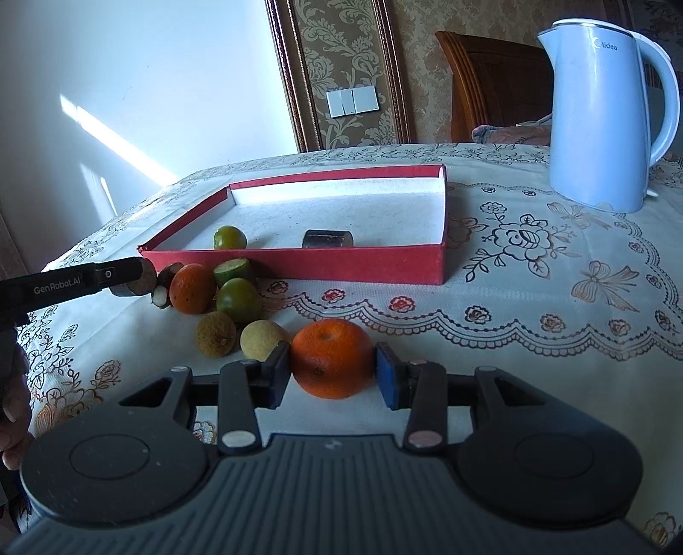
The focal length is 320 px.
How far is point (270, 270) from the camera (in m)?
0.268
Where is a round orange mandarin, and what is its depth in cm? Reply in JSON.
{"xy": [332, 357], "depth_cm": 12.7}
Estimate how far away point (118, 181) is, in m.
0.890
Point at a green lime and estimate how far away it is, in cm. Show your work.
Pixel: (238, 299)
Edge pixels: (221, 288), (262, 316)
Apparent span = sqrt((262 - 221)^2 + (316 - 288)^2) = 50 px
True span ≈ 3.6 cm
Distance from the camera = focal length * true span / apparent span = 320 * 3.6 / 50 = 23.0 cm
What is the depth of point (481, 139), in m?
1.019
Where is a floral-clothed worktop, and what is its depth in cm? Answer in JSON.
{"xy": [534, 308], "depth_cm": 18.3}
